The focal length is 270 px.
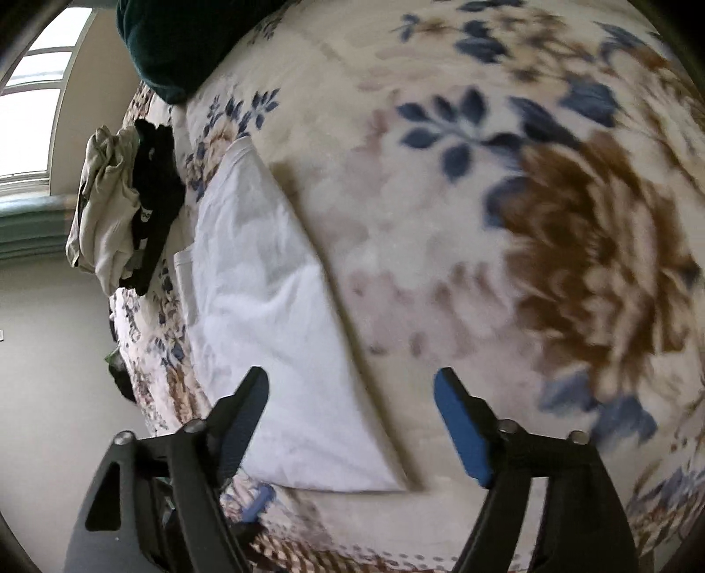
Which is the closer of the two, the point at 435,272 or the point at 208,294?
the point at 435,272

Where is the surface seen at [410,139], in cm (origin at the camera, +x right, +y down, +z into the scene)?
(4.5, -11.9, 17.7)

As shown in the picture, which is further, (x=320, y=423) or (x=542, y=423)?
(x=320, y=423)

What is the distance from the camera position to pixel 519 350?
0.487 feet

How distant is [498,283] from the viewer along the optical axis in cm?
15.5

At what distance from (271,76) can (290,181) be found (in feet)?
0.55

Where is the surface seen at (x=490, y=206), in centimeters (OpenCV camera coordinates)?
(9.1, -5.9, 15.3)

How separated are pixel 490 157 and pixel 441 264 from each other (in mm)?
84

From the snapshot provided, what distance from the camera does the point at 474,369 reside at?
167 millimetres

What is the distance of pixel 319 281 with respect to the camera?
22.7cm

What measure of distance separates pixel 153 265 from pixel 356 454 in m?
0.56

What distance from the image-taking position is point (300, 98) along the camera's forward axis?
0.741ft

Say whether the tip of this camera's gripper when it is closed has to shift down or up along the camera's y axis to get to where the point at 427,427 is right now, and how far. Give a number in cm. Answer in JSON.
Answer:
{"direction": "down", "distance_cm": 6.7}

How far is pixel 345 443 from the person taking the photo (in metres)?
0.23

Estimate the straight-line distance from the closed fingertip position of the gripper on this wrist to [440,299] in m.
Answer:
0.09

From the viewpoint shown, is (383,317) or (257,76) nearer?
(383,317)

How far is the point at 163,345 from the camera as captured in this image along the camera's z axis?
481mm

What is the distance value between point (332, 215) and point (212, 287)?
0.595ft

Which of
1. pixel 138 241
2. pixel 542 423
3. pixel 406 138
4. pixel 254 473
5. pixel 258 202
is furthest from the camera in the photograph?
pixel 138 241

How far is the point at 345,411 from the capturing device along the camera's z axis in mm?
224

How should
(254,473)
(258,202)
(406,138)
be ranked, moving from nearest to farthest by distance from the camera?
(406,138) < (258,202) < (254,473)

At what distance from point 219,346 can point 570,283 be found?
1.184 feet

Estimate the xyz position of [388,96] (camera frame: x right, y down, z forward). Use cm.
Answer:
(3.2, -16.8, 17.9)

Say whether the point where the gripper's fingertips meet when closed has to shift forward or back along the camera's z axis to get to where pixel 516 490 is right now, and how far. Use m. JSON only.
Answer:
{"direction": "back", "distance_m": 0.085}

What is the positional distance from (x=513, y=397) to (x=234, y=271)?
0.29 metres

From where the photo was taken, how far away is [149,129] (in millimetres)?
390

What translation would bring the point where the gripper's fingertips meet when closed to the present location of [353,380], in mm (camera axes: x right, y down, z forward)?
(1, 33, 88)
